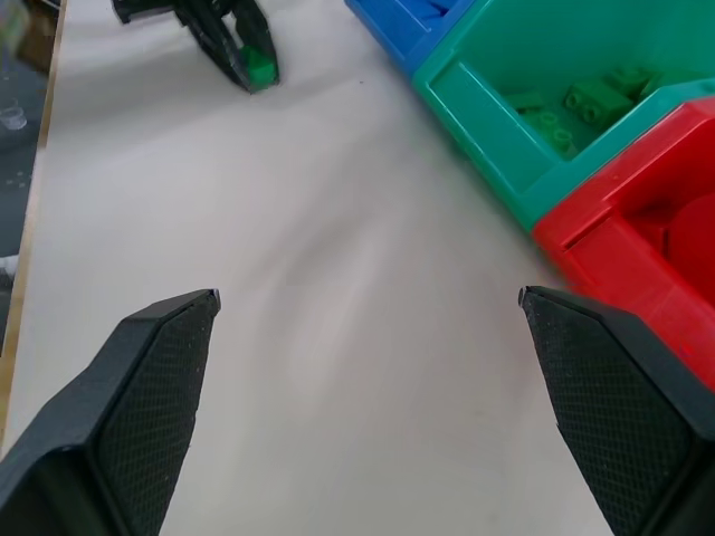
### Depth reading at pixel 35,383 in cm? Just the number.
16

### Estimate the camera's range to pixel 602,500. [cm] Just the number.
7

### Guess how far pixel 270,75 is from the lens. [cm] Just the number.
29

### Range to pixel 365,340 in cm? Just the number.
18

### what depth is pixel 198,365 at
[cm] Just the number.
9

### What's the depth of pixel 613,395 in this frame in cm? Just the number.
7

